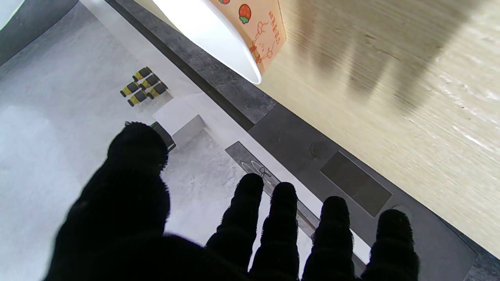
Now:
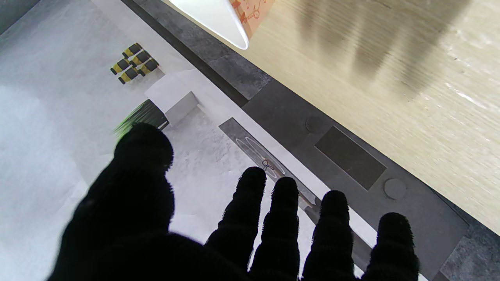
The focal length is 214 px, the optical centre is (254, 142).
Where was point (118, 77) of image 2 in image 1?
[128, 99]
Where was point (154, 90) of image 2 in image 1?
[162, 113]
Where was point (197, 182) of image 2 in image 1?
[202, 205]
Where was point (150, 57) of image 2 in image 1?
[159, 81]
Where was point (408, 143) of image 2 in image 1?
[414, 174]
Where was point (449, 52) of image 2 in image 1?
[456, 101]
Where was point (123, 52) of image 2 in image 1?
[133, 75]
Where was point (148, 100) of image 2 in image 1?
[156, 122]
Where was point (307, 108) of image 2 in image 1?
[312, 133]
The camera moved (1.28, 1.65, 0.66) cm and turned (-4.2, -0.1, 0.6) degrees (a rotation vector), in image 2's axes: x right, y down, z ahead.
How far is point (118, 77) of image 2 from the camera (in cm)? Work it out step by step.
In image 1: (128, 99)
Lens distortion: small
Without the rotation = (128, 99) rotated by (4.2, 0.1, -0.6) degrees = (126, 84)
Shift in x = 126 − 118 = 8 px, too small to triangulate
Estimated depth ≈ 52.3 cm
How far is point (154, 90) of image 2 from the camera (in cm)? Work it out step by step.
In image 1: (162, 113)
Lens distortion: small
Without the rotation = (162, 113) rotated by (4.2, 0.1, -0.6) degrees = (161, 98)
Shift in y = 98 − 90 = 8 px, too small to triangulate
Estimated depth ≈ 49.2 cm
